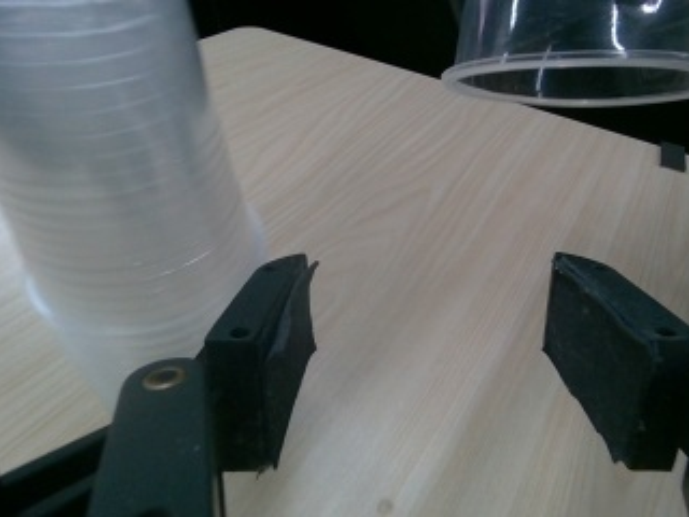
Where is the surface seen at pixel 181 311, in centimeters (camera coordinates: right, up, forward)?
(-4.5, -1.5, 13.4)

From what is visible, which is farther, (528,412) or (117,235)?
(528,412)

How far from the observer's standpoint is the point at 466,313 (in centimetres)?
25.5

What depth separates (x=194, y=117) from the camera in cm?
11.9

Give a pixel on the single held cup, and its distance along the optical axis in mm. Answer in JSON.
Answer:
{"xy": [586, 48], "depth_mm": 100}

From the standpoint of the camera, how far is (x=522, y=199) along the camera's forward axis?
335mm

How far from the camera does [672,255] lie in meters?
0.292

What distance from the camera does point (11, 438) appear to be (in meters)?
0.204

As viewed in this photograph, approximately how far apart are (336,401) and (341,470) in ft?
0.104

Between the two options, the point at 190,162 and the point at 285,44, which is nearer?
the point at 190,162

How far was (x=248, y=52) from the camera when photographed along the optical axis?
540 millimetres

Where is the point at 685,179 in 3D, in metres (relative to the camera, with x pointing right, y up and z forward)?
(0.282, 0.065, 0.361)

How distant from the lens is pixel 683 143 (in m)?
0.412

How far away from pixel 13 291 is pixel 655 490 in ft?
1.075

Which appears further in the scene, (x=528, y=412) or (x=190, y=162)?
(x=528, y=412)

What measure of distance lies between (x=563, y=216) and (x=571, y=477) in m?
0.191

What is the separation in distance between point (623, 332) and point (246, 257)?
108 mm

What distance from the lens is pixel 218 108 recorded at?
43.3 centimetres
